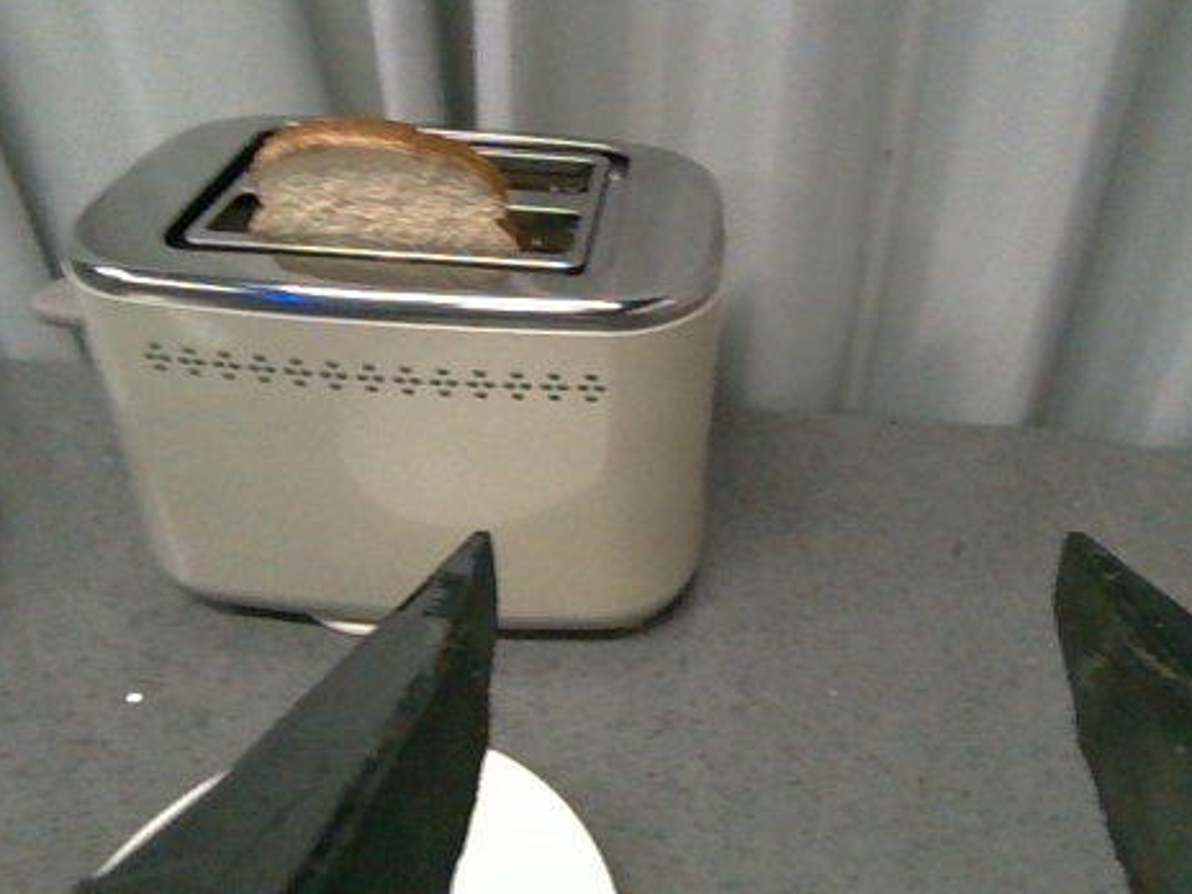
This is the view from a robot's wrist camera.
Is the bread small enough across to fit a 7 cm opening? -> Yes
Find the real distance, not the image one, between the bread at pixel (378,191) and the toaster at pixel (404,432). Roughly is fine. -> 9 cm
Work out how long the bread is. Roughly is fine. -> 10 cm
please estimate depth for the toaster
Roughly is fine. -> 39 cm
